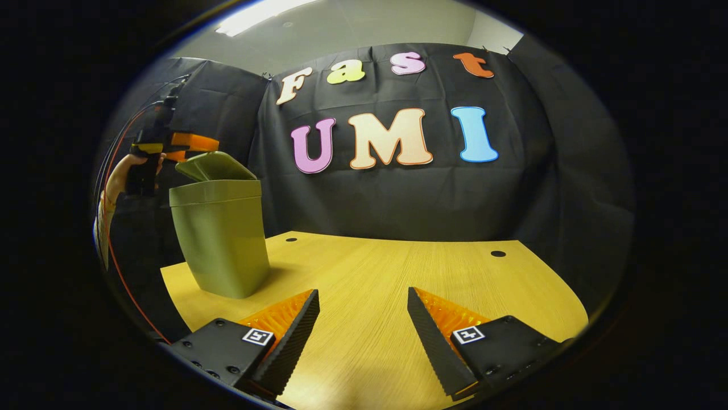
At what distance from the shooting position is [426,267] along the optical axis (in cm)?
47.7

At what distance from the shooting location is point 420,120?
0.624m

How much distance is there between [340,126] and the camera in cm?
76.5

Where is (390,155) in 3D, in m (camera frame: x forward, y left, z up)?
(0.708, -0.121, 0.314)

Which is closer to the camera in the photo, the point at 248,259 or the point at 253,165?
the point at 248,259

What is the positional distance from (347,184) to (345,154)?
6.09 inches

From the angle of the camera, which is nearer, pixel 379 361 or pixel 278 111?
pixel 379 361

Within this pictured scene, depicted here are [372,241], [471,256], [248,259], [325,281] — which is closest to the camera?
[248,259]

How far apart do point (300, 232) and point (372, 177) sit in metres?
0.520

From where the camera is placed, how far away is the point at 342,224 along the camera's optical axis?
0.877 metres

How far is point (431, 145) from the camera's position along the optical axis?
63.5cm

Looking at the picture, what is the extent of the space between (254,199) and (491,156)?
2.607 feet

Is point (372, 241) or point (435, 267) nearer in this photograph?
point (435, 267)

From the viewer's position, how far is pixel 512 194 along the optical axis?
541 millimetres

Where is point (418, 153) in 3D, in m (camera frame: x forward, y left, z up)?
(0.662, -0.225, 0.310)

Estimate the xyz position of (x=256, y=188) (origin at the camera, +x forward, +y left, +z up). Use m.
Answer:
(0.377, 0.240, 0.092)

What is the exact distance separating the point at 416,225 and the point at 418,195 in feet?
0.463

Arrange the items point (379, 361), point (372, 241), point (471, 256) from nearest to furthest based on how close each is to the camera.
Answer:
1. point (379, 361)
2. point (471, 256)
3. point (372, 241)

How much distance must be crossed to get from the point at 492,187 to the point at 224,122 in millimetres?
1437

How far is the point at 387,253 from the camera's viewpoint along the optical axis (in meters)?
0.617

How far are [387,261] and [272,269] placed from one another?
1.127 ft

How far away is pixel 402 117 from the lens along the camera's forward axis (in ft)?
2.125

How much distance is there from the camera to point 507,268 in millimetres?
384
